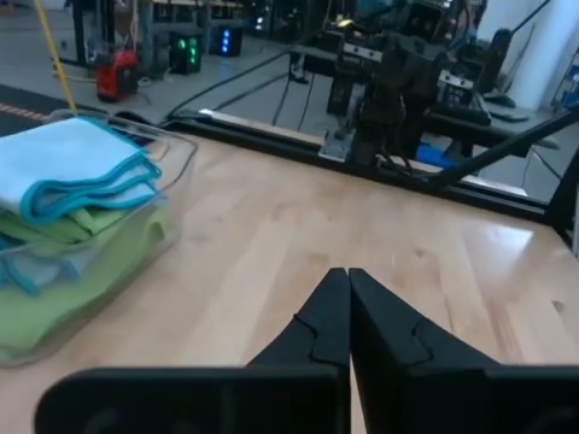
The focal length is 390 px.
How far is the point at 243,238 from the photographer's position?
0.47m

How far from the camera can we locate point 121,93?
3643mm

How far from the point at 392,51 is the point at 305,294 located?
305 mm

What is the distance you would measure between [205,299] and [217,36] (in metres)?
5.08

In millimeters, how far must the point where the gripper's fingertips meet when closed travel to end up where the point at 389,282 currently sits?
352

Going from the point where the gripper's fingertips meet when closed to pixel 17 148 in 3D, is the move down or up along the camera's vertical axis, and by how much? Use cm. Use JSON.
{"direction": "up", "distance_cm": 7.9}

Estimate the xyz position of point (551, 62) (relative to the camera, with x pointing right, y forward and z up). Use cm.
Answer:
(287.7, 409.2, 169.9)

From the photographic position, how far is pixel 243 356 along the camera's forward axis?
0.32m

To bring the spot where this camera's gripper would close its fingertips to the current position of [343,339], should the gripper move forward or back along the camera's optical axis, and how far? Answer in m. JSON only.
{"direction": "back", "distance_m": 0.043}

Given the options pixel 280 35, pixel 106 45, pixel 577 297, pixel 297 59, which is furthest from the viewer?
pixel 280 35

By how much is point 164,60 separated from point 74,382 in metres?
4.89

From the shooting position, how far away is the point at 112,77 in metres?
3.54

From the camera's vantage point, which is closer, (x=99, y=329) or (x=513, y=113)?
(x=99, y=329)

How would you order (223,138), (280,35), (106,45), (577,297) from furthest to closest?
1. (280,35)
2. (106,45)
3. (223,138)
4. (577,297)

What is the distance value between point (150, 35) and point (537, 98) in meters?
4.27

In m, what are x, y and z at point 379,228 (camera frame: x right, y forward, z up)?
(0.129, 0.553, -0.017)

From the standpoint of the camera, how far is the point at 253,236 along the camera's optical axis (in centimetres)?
48.1

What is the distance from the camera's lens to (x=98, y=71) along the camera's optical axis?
3560 mm

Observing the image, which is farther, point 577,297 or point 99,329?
point 577,297

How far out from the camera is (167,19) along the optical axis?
4308 mm

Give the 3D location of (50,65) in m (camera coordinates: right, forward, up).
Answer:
(-2.431, 4.098, 1.540)

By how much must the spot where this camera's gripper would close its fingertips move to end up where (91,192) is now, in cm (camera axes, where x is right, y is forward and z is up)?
(-18.0, 22.3, 4.0)

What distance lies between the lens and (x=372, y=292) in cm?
8.7

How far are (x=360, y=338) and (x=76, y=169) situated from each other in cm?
34.6

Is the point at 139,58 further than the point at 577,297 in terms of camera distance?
Yes

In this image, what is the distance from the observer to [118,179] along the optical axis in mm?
381

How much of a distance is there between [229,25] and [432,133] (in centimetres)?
439.9
